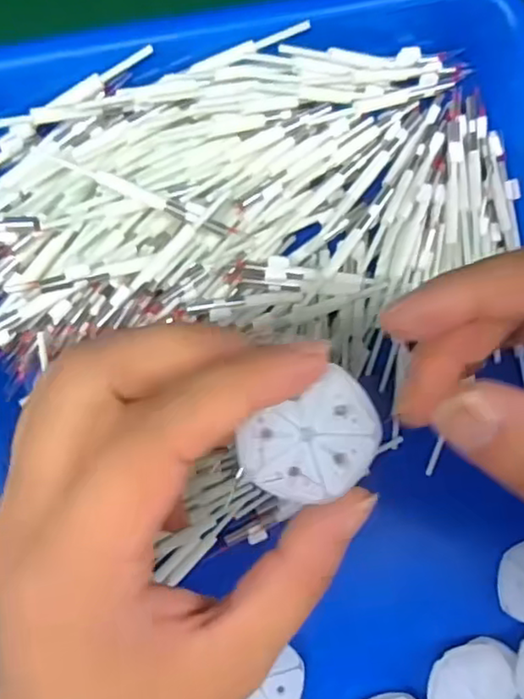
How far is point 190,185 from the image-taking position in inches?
9.81

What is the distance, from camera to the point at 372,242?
265mm

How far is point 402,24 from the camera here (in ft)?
0.917

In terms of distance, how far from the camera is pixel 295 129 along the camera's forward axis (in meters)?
0.260

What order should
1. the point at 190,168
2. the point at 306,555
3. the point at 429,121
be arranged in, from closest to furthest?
the point at 306,555
the point at 190,168
the point at 429,121

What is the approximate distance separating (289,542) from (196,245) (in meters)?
0.119

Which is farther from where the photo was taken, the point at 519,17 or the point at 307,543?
the point at 519,17

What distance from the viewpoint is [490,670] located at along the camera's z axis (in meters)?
0.253

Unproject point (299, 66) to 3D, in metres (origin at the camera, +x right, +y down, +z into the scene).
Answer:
(0.015, -0.106, 0.261)

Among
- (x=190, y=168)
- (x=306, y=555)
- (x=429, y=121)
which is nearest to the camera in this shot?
(x=306, y=555)

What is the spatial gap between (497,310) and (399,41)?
164 mm

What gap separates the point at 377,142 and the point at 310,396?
0.142m

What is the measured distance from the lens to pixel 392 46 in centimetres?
28.5

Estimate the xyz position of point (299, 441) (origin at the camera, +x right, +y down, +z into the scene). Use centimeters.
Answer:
(1.1, 2.6, 17.4)

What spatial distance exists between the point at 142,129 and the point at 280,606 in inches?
7.00

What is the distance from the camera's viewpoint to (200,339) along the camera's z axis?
6.91 inches

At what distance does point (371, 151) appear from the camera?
27.1cm

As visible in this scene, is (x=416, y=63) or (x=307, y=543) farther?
(x=416, y=63)

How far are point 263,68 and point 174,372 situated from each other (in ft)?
0.480

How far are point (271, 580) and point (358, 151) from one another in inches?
7.03

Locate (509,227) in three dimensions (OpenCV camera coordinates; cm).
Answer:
(10.4, -5.0, 27.3)

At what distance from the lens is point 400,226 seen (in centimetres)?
26.4

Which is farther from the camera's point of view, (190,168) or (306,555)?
(190,168)
